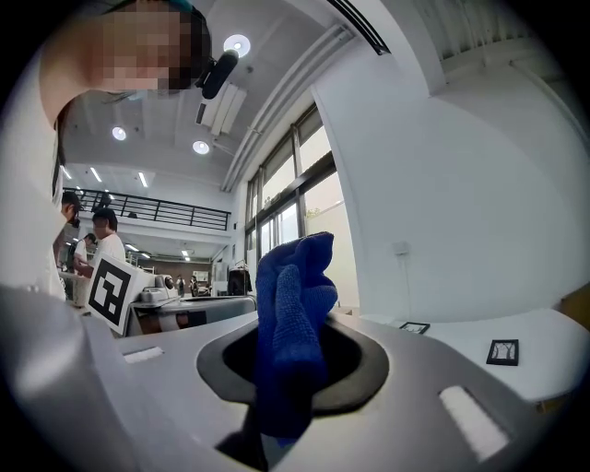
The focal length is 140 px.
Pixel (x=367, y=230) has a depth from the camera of 106 cm.
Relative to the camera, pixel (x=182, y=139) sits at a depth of 318 cm.
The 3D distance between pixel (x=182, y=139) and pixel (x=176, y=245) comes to 366 cm.
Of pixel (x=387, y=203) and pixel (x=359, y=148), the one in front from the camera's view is pixel (x=387, y=203).
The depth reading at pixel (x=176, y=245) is 419 cm.
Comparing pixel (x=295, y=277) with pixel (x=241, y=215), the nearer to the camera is pixel (x=295, y=277).
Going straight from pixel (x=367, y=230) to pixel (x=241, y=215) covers 393 cm.
